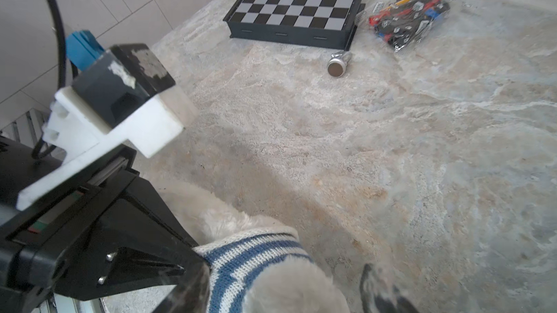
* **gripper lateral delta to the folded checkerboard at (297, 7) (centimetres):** 3.8 to the right
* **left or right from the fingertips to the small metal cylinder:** right
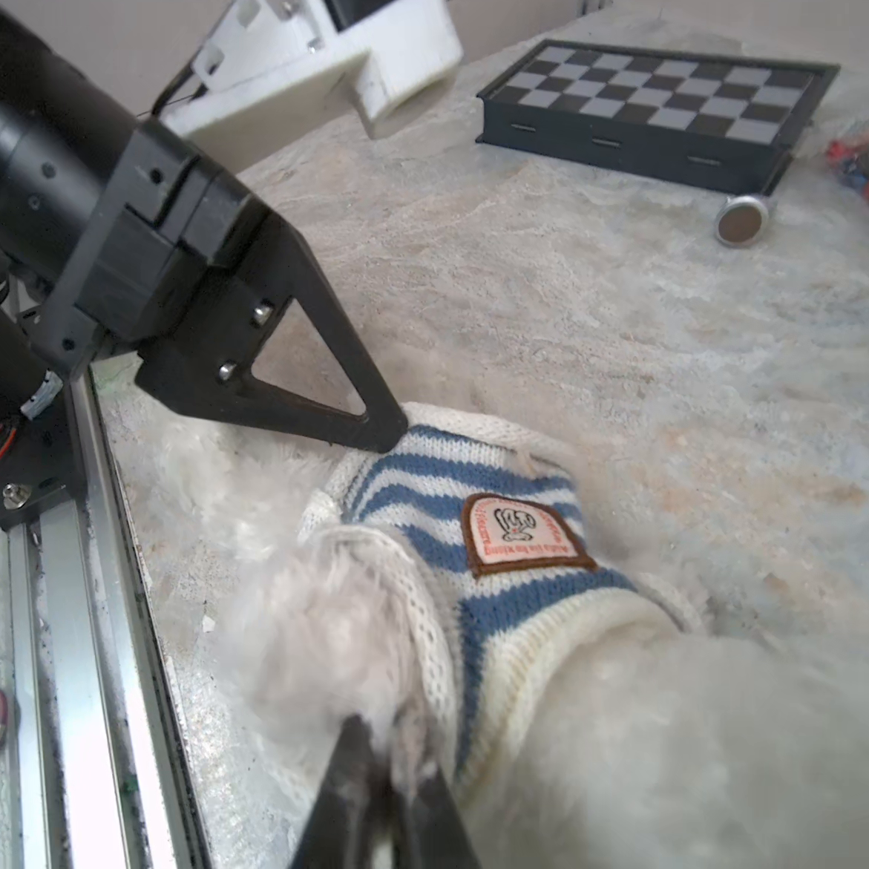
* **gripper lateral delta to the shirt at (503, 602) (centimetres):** 3.3 to the right
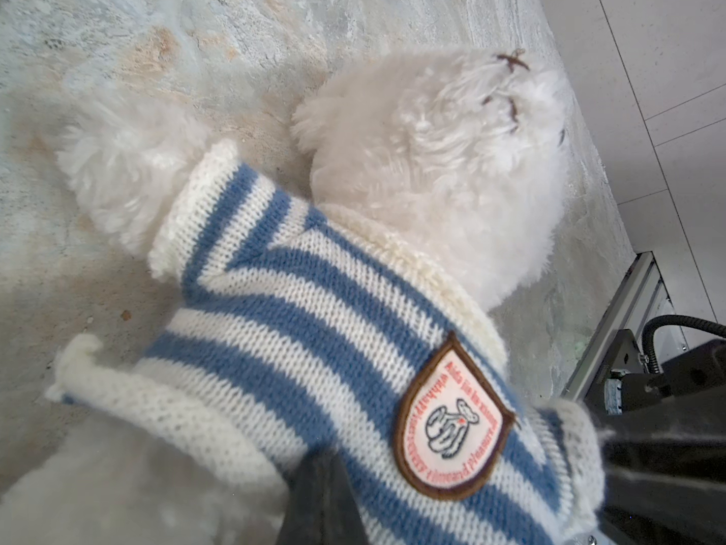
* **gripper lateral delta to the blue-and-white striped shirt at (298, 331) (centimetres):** 0.5 to the left
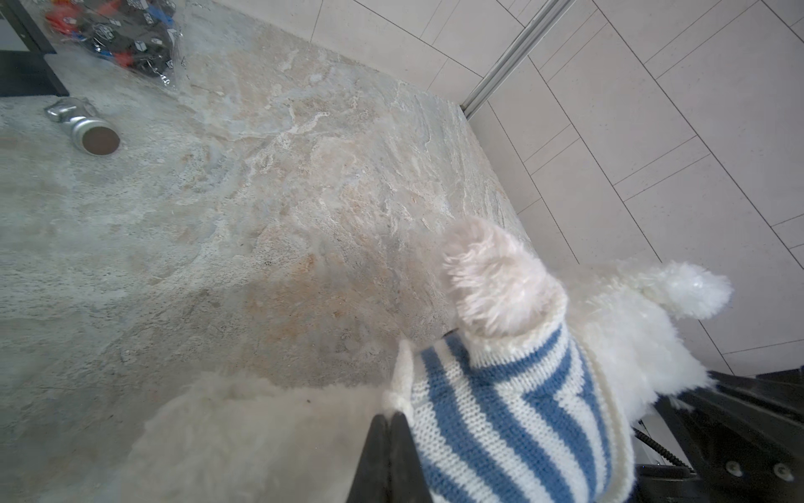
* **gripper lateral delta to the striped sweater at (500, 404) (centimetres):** 3.7 to the right
